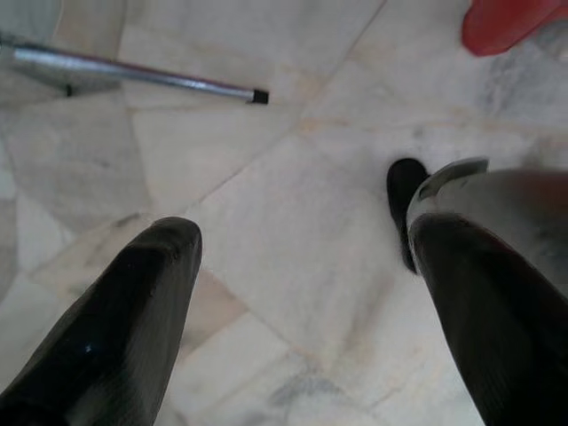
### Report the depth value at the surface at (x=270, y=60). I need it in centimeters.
Roughly 61.4 centimeters

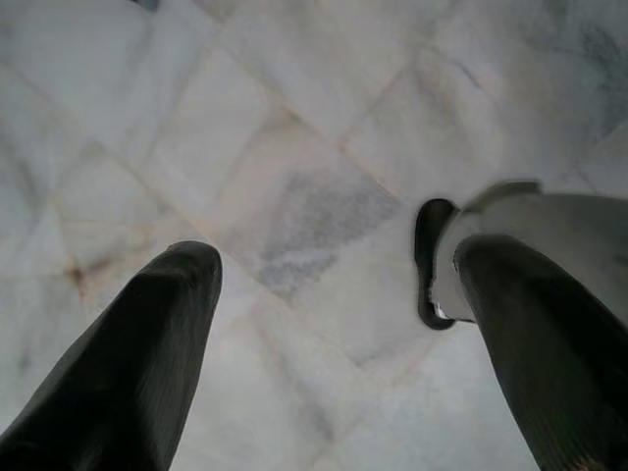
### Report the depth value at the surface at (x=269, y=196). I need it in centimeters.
Roughly 64.0 centimeters

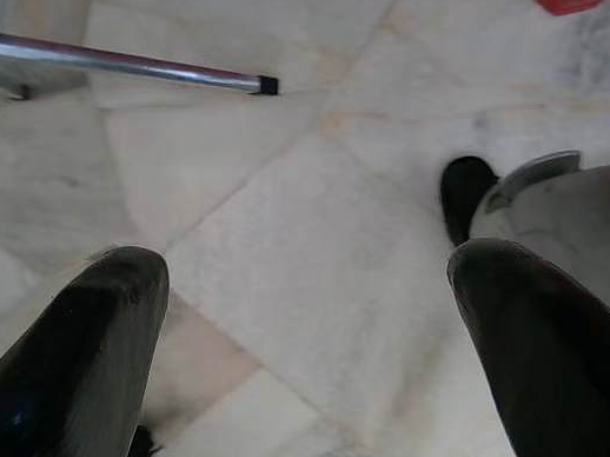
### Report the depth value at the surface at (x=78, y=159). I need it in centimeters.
Roughly 71.0 centimeters

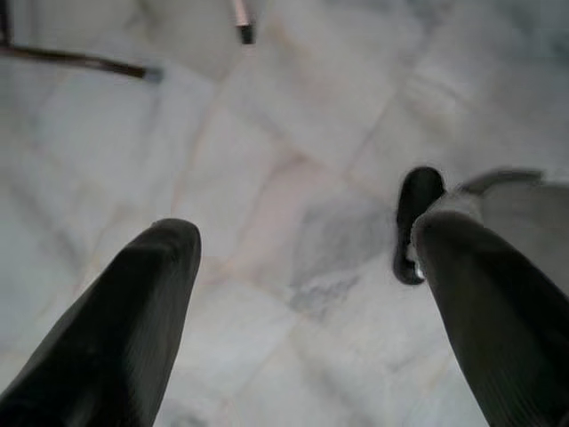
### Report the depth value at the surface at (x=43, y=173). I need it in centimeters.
Roughly 78.0 centimeters

